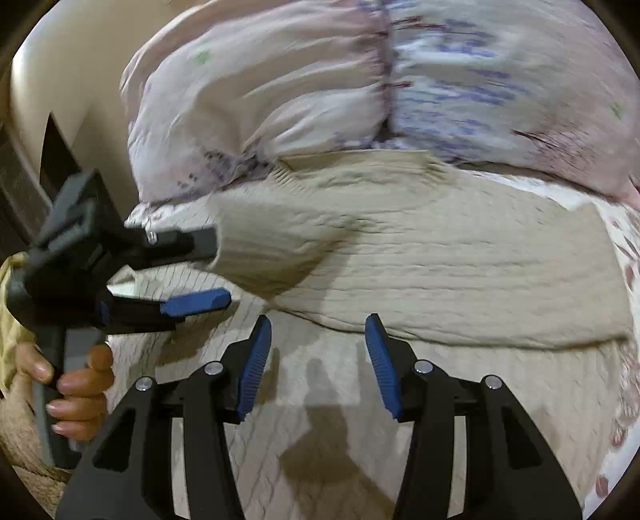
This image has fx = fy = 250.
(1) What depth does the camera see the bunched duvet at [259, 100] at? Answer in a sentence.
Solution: The z-distance from the camera to the bunched duvet at [259, 100] is 246 mm.
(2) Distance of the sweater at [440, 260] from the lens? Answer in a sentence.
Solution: From where the picture was taken, the sweater at [440, 260] is about 165 mm away.
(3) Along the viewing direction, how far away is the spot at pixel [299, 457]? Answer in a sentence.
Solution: Measured from the camera, the spot at pixel [299, 457] is 111 mm away.
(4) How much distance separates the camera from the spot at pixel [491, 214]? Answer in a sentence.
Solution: The spot at pixel [491, 214] appears at a camera distance of 178 mm.
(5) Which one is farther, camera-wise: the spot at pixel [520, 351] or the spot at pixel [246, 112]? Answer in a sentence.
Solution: Depth comparison of the spot at pixel [520, 351] and the spot at pixel [246, 112]: the farther is the spot at pixel [246, 112].
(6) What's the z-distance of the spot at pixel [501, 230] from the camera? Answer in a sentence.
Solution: In this image, the depth of the spot at pixel [501, 230] is roughly 164 mm.
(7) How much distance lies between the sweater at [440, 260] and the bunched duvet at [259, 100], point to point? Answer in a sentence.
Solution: The bunched duvet at [259, 100] lies at a distance from the sweater at [440, 260] of about 267 mm.
